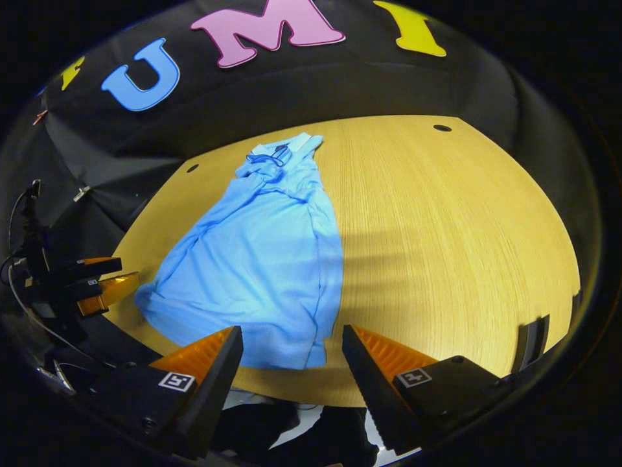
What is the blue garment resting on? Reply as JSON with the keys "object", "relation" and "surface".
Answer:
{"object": "blue garment", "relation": "on", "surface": "wooden table"}
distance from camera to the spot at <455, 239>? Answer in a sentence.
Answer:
Measured from the camera, the spot at <455, 239> is 207 mm away.
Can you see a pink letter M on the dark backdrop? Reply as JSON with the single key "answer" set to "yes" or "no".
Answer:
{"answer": "yes"}
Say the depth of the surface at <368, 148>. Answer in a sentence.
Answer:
Measured from the camera, the surface at <368, 148> is 399 mm away.
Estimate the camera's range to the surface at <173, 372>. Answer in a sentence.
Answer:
The camera sees the surface at <173, 372> at a depth of 63 mm.
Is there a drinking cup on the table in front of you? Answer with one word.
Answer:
No
